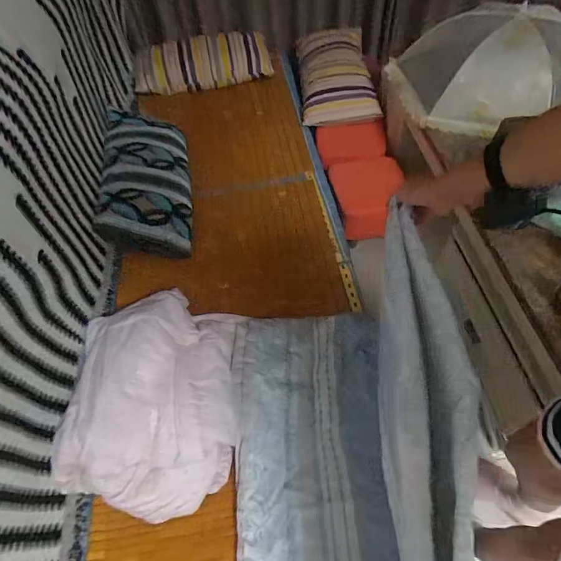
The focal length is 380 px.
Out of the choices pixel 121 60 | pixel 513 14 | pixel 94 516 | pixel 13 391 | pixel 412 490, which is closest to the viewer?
pixel 412 490

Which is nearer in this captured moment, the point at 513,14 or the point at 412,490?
the point at 412,490

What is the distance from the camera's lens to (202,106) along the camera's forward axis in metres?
1.637

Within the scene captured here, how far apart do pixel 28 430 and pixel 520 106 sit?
63.35 inches

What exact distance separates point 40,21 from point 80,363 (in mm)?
900

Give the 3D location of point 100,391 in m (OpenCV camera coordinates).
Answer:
(-0.369, 0.226, 0.781)

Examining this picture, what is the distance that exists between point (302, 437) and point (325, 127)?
3.973 ft

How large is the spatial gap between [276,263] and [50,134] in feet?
2.298

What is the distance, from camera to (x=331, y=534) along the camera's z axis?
76.6cm

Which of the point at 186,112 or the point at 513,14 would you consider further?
the point at 186,112

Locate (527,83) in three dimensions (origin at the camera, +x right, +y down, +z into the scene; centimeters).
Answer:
(77.3, -61.7, 119.4)

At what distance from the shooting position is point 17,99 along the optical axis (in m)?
0.797

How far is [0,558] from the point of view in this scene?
0.621m

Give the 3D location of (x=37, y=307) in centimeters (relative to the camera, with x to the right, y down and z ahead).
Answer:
(-50.0, 5.6, 78.6)

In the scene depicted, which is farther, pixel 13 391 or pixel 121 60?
pixel 121 60

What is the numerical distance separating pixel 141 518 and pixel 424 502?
586mm

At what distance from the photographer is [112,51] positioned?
148.8 centimetres

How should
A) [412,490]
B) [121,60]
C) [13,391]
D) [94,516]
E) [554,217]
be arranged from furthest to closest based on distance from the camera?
[121,60] → [554,217] → [94,516] → [13,391] → [412,490]

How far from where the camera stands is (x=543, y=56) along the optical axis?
3.765 ft

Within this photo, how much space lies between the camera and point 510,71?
3.824ft

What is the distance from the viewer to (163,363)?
0.873 m

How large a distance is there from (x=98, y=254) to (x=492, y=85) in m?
1.294

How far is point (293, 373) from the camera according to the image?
0.945 metres
